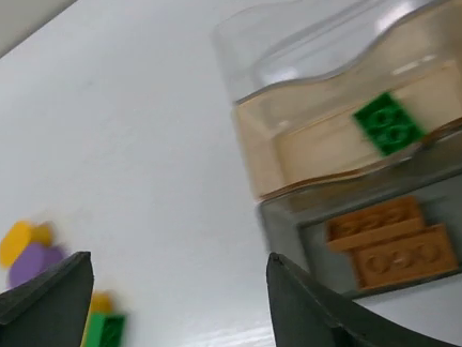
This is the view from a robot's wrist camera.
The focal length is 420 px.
Q: in the photo, does the green brick at (x=385, y=121) have to go down or up to get to the lego at (x=395, y=217)?
A: down
Q: Would the lego at (x=395, y=217) have to shift to the right or to the left to be centred horizontally in the shot?
A: left
